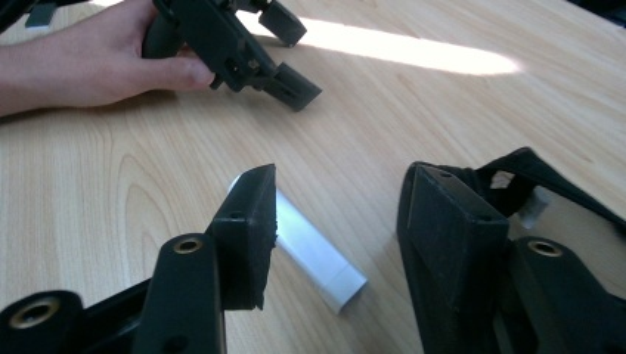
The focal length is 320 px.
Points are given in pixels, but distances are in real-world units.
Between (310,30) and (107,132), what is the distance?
0.679 ft

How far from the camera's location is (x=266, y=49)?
30.0cm

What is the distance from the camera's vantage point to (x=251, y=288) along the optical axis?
7.6cm

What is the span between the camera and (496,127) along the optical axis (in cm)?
24.1

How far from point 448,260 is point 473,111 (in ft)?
0.686

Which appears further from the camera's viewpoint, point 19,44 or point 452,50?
point 452,50

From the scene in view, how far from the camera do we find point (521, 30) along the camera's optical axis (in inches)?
12.62

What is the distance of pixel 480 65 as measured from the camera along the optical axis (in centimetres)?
28.7

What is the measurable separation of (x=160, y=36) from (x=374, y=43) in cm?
18.8

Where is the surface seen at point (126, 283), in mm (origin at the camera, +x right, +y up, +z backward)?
(-100, -58, -171)

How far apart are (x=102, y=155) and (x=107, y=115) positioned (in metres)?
0.042

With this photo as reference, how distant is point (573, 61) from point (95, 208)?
404mm

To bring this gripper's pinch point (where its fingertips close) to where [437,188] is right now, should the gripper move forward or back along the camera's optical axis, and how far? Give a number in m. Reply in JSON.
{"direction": "back", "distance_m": 0.026}

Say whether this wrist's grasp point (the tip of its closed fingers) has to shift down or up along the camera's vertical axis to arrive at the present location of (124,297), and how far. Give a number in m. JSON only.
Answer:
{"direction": "down", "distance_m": 0.018}

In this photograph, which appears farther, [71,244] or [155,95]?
[155,95]

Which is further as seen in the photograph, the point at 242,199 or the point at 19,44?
the point at 19,44

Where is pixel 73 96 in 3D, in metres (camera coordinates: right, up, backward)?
(-0.166, 0.055, -0.220)

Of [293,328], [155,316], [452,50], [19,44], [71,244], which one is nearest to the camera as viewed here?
[155,316]

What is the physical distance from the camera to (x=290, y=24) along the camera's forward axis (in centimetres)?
28.4

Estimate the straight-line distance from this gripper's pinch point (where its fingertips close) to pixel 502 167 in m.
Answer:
0.075

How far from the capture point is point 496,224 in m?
0.070

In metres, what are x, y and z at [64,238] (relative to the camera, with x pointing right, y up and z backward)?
(-0.145, -0.036, -0.186)

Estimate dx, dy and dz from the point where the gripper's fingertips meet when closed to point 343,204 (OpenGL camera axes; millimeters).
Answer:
(10, -11, -88)

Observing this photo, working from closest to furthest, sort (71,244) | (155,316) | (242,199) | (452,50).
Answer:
(155,316), (242,199), (71,244), (452,50)

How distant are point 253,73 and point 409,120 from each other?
0.123m

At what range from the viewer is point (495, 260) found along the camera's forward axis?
0.235ft

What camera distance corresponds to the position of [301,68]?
28.4 centimetres
